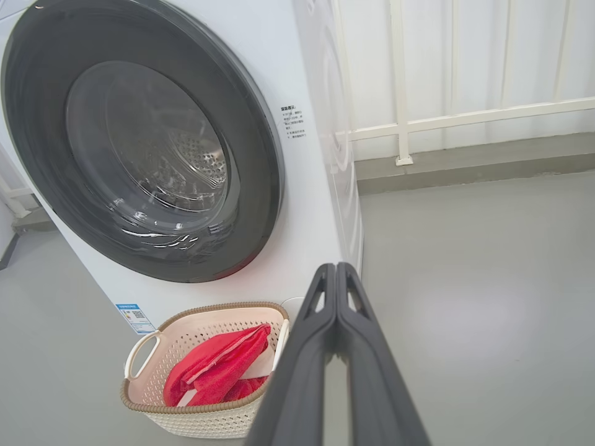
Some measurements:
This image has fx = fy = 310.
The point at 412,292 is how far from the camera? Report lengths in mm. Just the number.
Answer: 774
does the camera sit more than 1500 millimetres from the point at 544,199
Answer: no
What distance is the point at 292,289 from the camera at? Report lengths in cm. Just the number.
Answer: 64.4
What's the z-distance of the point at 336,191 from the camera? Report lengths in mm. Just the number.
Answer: 581
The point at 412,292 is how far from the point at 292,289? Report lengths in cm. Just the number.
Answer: 34.3
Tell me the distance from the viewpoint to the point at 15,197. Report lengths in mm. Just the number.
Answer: 2016
